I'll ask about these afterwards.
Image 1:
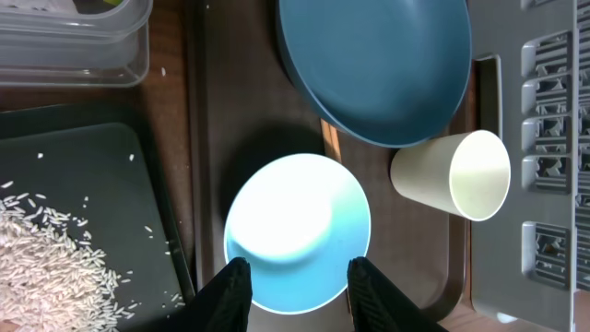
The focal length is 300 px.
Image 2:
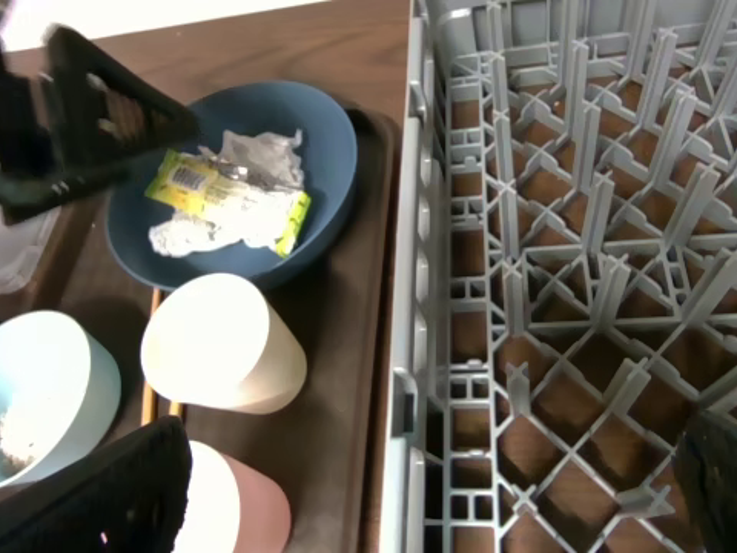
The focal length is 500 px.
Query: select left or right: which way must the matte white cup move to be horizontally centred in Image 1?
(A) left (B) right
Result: (A) left
